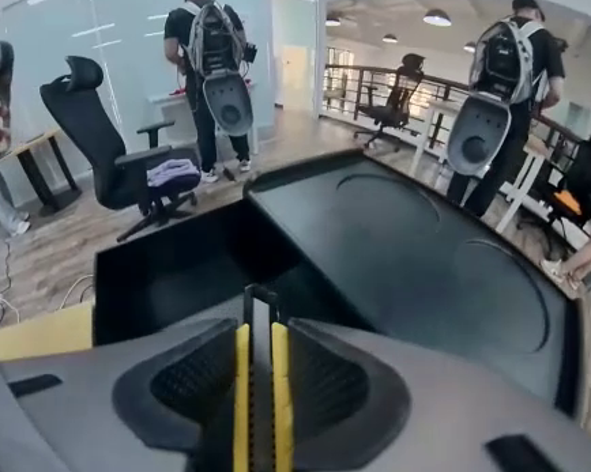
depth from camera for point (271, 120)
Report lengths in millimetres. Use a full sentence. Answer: Point (271, 120) sits 2935 millimetres from the camera.
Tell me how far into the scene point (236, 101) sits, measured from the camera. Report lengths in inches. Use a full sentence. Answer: The distance between the lens and point (236, 101) is 47.1 inches.
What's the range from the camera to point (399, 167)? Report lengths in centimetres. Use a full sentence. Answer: The camera sees point (399, 167) at a depth of 197.6 centimetres.
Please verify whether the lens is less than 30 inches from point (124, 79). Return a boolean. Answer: False
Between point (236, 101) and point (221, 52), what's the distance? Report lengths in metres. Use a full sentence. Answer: Measured in 3D, the distance from point (236, 101) to point (221, 52) is 0.347 metres.
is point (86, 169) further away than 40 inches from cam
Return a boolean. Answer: True
